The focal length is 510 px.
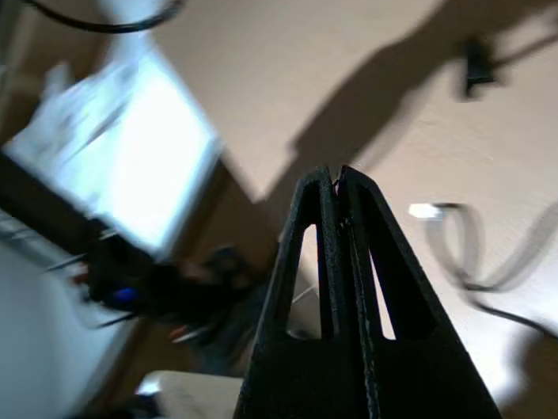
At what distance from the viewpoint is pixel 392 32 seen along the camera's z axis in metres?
0.57

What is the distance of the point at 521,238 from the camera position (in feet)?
1.33

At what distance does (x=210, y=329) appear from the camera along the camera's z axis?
2.316ft

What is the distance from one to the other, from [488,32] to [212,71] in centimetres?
53.8

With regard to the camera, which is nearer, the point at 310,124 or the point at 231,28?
the point at 310,124

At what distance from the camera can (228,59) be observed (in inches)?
33.95

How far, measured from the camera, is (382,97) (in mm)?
561

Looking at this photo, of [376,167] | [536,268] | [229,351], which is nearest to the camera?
[536,268]

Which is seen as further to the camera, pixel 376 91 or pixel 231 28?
pixel 231 28

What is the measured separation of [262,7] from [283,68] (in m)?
0.15

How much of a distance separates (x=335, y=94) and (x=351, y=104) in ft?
0.11

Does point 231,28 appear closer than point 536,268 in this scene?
No

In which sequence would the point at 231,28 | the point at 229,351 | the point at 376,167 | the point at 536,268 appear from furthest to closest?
the point at 231,28 > the point at 229,351 > the point at 376,167 > the point at 536,268

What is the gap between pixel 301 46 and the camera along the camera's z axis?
70.4 centimetres

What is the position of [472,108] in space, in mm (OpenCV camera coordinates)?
(179, -94, 468)

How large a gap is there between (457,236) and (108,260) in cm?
35.7

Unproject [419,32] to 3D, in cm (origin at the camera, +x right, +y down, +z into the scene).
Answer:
(14.9, -18.8, 53.8)

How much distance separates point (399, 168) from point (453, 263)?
11.8 centimetres

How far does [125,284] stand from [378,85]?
36.0 centimetres

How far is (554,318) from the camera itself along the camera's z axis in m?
0.38

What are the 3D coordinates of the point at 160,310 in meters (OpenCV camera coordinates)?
(-0.148, 0.125, 0.648)

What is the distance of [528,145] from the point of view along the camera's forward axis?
41.8 centimetres

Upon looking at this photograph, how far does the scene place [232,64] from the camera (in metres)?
0.85
